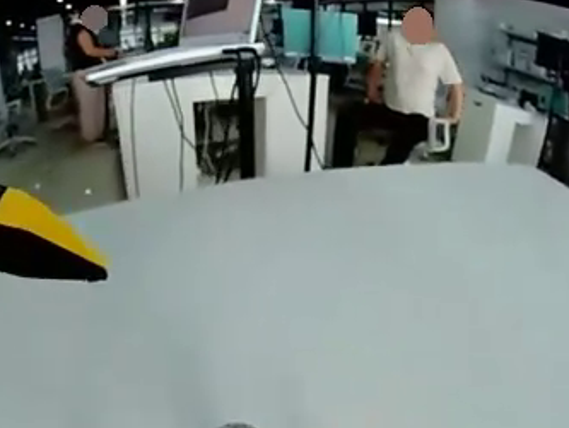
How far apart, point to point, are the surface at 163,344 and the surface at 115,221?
About 19.8 centimetres
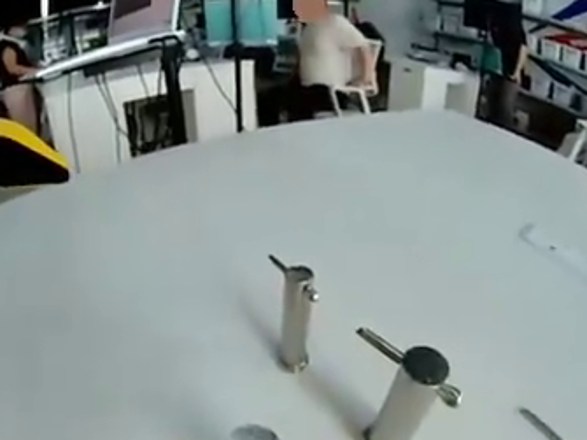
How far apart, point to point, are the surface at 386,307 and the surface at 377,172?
About 25.9 centimetres
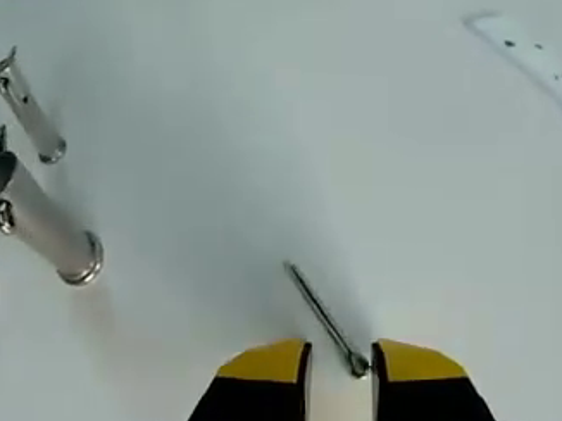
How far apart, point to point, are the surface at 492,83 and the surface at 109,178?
About 23.3 centimetres
